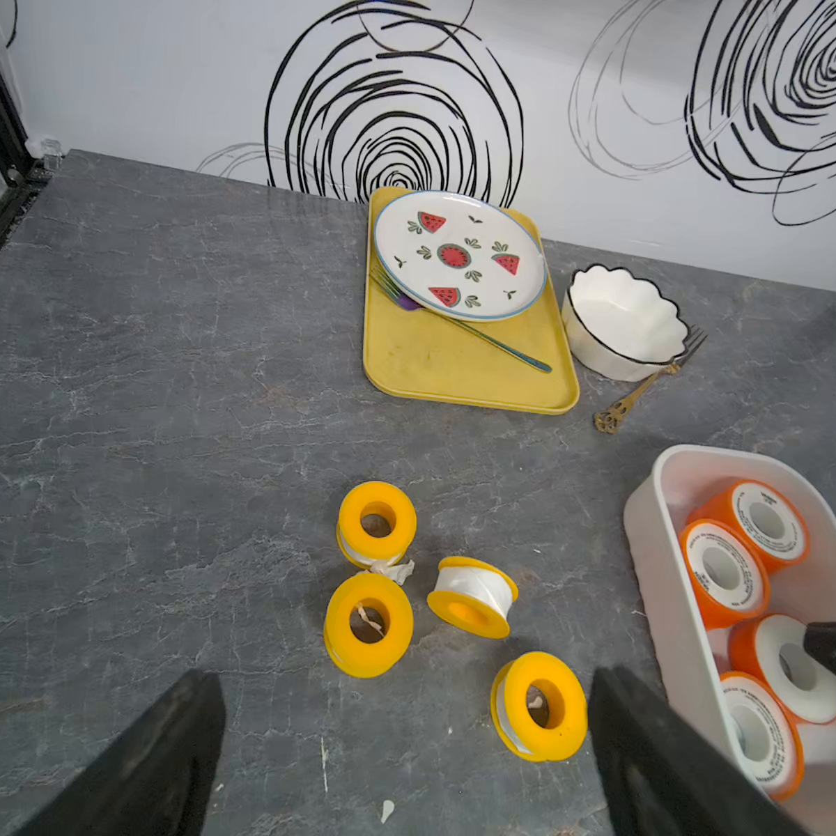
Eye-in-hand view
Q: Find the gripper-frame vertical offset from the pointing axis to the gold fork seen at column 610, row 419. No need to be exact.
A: down 12 centimeters
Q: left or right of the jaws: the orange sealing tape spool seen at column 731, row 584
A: right
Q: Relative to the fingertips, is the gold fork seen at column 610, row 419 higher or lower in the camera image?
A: higher
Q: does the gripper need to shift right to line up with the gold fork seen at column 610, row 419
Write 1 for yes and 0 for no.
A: 1
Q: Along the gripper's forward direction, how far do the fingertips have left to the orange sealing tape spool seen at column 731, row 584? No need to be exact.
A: 20 centimeters
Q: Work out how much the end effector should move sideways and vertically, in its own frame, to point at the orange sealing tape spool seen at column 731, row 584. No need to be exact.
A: right 24 centimeters; down 17 centimeters
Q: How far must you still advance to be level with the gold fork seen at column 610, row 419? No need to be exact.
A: 36 centimeters
